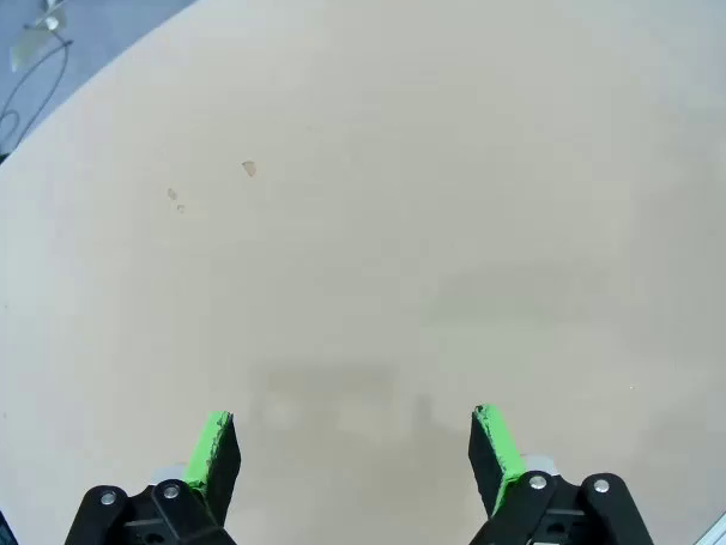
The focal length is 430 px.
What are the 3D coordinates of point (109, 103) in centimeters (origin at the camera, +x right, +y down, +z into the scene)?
(-21.3, -14.4, 30.3)

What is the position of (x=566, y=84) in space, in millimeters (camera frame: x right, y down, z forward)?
(147, -137, 271)

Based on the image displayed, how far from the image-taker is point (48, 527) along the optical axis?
24.3cm

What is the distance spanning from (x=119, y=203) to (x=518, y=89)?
299 mm

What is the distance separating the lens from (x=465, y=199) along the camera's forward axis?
0.261m

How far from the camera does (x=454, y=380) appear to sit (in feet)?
0.794

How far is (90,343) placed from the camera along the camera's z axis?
266 mm

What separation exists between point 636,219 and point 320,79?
23.8 cm

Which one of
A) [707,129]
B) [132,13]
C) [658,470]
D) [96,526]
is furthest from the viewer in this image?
[132,13]

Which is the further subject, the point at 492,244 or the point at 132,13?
the point at 132,13

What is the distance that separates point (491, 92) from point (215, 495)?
0.283m

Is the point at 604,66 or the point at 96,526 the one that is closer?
the point at 96,526

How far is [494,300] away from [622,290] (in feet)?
0.287

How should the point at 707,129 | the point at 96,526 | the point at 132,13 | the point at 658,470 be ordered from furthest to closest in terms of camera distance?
the point at 132,13, the point at 707,129, the point at 658,470, the point at 96,526

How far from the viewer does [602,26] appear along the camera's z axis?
0.914 feet

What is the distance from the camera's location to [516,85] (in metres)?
0.273

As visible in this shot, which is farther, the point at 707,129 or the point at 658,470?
the point at 707,129

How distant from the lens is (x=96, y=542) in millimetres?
68

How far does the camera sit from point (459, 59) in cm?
28.0

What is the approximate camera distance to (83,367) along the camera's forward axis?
0.864ft

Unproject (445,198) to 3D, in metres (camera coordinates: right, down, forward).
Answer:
(0.051, -0.046, 0.262)

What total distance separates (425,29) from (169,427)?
333mm

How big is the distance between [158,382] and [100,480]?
0.318 feet
